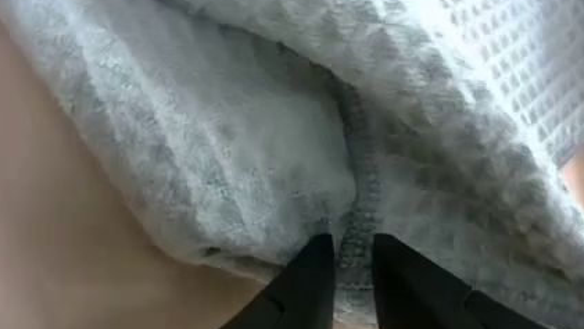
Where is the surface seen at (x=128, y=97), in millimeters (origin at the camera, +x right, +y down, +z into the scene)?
(-31, -13, 88)

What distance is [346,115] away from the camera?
113mm

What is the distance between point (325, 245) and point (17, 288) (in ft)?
0.193

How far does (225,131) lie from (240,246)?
0.079 ft

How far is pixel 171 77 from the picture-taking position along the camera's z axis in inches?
3.73

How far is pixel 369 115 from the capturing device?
4.33 inches

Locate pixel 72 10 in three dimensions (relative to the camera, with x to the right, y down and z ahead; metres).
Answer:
(-0.042, -0.029, 0.090)

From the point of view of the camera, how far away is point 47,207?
8.8 cm

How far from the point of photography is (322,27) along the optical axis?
0.306 ft

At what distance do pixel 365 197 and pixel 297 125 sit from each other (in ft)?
0.079

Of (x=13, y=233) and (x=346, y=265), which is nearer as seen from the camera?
(x=13, y=233)

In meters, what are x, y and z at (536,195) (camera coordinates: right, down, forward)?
(0.052, 0.007, 0.094)

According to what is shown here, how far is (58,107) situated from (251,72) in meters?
0.040

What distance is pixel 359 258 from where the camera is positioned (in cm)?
10.7

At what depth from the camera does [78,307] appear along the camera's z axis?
0.087 m

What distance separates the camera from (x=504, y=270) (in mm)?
103

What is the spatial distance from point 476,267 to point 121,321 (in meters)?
0.079

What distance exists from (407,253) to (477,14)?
98mm

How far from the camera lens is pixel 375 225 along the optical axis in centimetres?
10.8
